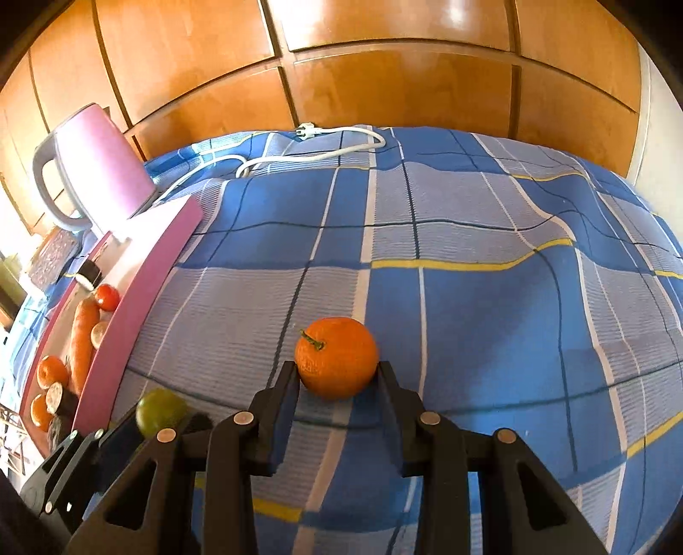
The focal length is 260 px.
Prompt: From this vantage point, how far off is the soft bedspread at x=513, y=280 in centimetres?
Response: 15.1

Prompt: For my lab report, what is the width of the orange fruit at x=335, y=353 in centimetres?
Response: 3.6

